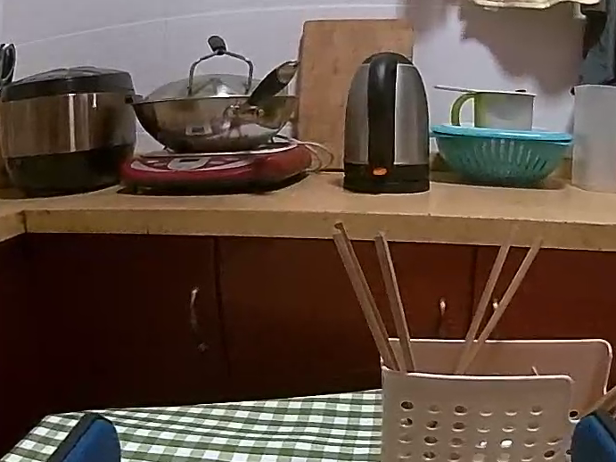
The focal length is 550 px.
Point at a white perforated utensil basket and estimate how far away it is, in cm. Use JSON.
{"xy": [473, 448], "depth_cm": 38.2}
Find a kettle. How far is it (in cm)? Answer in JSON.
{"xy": [384, 130], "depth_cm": 85.0}
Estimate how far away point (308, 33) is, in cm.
119.5
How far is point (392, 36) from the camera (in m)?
1.173
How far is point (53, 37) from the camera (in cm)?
129.0
